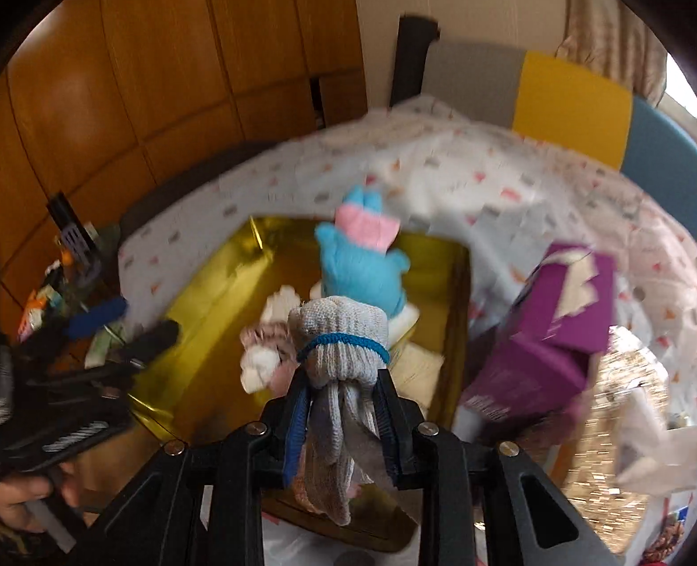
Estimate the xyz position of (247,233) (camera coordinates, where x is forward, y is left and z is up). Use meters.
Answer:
(0.337, 0.131, 0.066)

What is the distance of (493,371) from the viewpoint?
151mm

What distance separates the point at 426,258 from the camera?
293 mm

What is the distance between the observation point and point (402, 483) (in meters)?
0.061

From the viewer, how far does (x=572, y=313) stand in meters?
0.114

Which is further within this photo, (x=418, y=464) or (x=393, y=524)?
(x=393, y=524)

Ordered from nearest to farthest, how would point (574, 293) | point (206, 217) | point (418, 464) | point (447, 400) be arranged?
point (418, 464) → point (574, 293) → point (447, 400) → point (206, 217)

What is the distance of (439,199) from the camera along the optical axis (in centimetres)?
39.3

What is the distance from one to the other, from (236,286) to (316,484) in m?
0.285

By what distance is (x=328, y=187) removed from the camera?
1.548 feet

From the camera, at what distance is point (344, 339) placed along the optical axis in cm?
11.2

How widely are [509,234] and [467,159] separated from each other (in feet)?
0.670

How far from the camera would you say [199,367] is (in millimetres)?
257

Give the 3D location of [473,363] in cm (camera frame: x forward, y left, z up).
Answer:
(23.0, -11.9, -7.4)

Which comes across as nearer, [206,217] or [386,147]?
[206,217]

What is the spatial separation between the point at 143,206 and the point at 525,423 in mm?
970

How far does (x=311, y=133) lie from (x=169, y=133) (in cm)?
67.0

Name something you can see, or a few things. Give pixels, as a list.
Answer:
- silver embossed box (614, 415)
